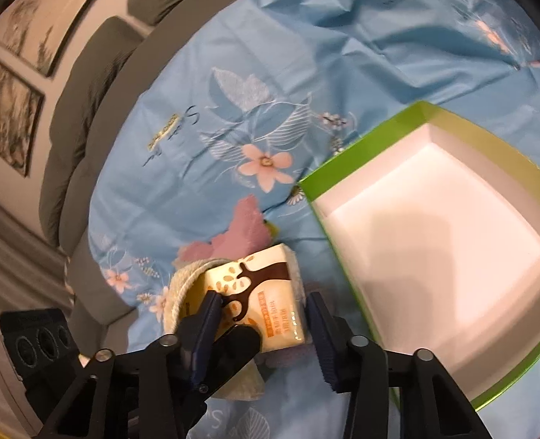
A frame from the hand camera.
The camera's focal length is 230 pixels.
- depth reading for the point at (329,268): 26.6 cm.
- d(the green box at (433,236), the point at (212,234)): 41.2 cm.
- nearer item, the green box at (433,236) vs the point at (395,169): The green box at (433,236).
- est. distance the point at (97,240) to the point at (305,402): 70.2 cm.
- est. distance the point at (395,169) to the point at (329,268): 16.2 cm.
